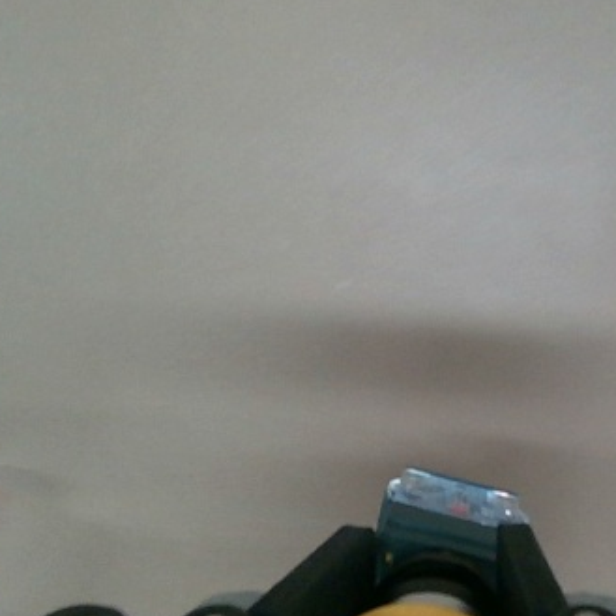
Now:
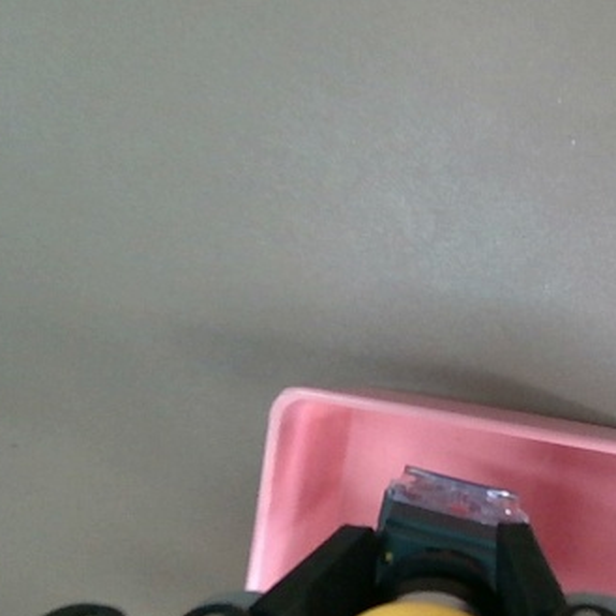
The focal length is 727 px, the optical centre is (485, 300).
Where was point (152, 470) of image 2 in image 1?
out of view
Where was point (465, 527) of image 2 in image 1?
moved
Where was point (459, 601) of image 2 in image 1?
moved
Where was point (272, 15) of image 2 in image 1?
out of view
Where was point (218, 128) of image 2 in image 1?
out of view
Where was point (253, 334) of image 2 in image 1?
out of view
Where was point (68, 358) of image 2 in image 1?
out of view
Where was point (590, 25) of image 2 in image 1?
out of view
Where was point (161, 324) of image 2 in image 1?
out of view
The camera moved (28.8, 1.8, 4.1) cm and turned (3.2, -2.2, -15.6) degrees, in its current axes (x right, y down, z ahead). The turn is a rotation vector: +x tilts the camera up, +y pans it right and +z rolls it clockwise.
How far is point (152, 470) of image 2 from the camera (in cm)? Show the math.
In image 1: out of view, so can't triangulate
Depth: about 27.4 cm
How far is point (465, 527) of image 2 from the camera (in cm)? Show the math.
In image 1: it moved, so can't triangulate
Depth: about 16.8 cm
